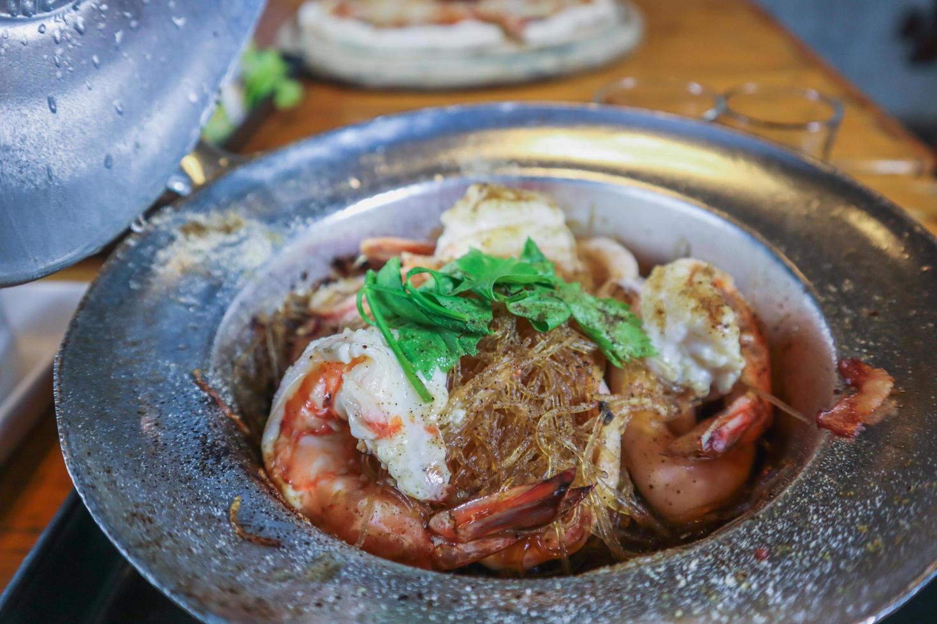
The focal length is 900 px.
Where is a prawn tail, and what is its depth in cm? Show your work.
Location: (510, 510)
Endpoints: (433, 530), (590, 488)
Span in pixels = √((590 - 433)² + (530 - 488)²) = 163 px
Real span ≈ 4.1 cm
Distance from the camera = focal length · real span / span in pixels = 900 · 4.1 / 163 = 22.6 cm
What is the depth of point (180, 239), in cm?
29.5
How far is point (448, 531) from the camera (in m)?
0.229
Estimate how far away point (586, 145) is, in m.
0.349
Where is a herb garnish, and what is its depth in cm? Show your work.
Location: (470, 303)
Endpoints: (358, 309), (639, 320)
Span in pixels = √((639 - 358)² + (320 - 309)²) = 281 px
Real span ≈ 8.3 cm
Distance from the camera = focal length · real span / span in pixels = 900 · 8.3 / 281 = 26.6 cm
